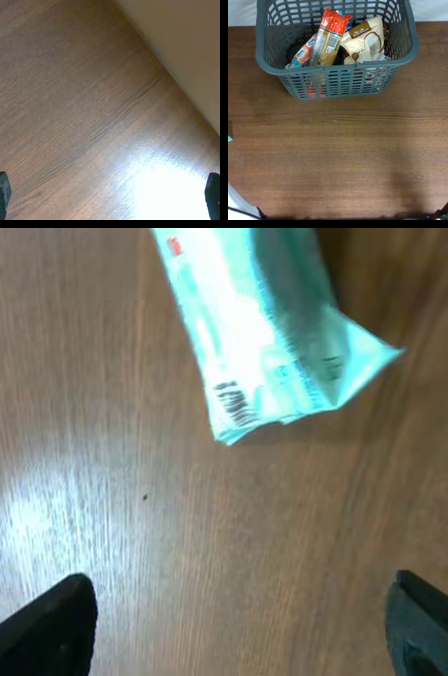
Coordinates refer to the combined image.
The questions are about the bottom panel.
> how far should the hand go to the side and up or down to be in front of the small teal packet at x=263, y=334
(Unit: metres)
right 0.005 m / up 0.048 m
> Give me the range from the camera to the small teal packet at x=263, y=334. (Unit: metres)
0.135 m
